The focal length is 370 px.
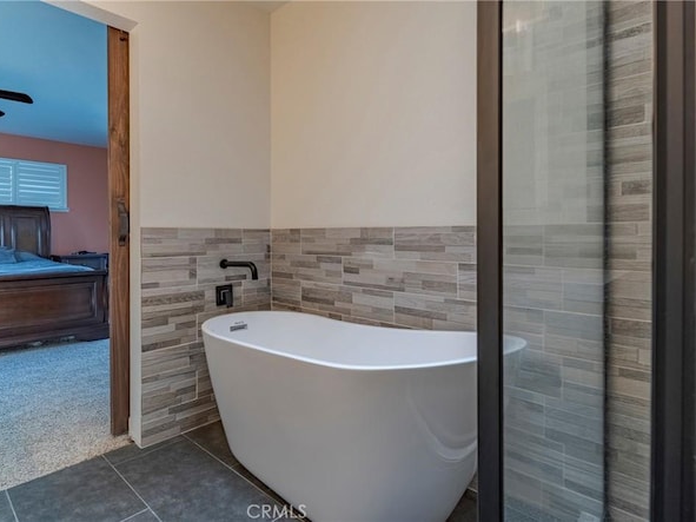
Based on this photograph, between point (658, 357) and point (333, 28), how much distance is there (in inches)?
85.9

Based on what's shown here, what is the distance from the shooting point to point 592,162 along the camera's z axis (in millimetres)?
1055

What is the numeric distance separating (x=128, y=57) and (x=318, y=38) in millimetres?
1051

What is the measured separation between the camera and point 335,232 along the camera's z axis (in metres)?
2.15

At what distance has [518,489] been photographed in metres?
0.91

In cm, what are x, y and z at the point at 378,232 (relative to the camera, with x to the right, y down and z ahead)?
(16, -15, 195)

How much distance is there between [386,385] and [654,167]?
0.82m

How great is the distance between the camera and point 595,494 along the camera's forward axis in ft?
3.41

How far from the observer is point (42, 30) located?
2.60 metres

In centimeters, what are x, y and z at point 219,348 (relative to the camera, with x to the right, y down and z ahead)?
(-55, 37, 158)

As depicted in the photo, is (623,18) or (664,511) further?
(623,18)

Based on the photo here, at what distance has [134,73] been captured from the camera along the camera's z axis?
6.24 ft

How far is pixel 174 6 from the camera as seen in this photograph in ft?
6.60

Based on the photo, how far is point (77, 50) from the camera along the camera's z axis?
2893 mm

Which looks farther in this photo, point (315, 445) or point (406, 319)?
point (406, 319)

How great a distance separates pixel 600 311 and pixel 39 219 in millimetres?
6424

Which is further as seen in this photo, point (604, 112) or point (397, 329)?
point (397, 329)

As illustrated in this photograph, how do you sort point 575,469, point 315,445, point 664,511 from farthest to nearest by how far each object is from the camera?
point 315,445
point 575,469
point 664,511

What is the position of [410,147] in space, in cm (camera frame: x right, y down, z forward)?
(30, -55, 180)

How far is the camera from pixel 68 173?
5495 millimetres

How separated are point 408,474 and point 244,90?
2.29 metres

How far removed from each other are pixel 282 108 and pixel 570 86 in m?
1.86

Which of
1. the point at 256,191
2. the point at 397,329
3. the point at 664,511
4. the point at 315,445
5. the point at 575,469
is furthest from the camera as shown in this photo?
the point at 256,191
